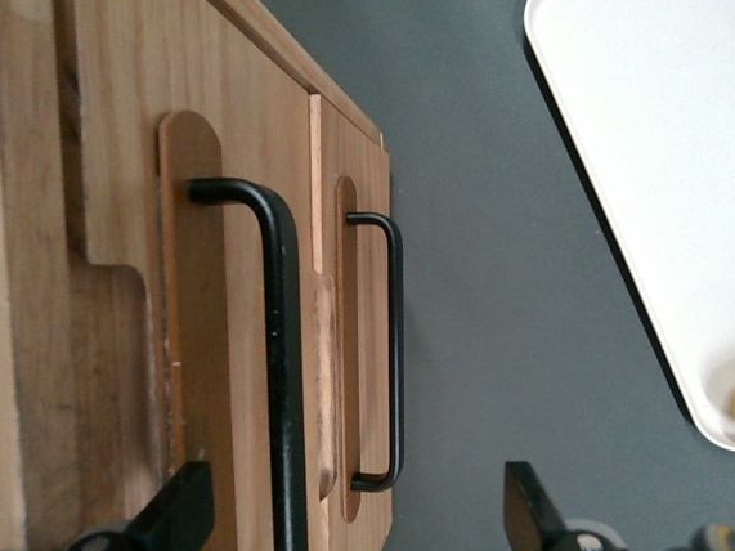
1. State the up/down offset of the black handle located at (371,483) from the gripper's pointing line in the gripper frame. [cm]
Down by 7.7cm
2. Could you tell me how far to the left or right the black handle located at (371,483) is from the fingers (cm)?
Right by 0.1cm
3. how far is the black handle located at (371,483) in front of gripper along the direction its pointing
[cm]
13.9cm
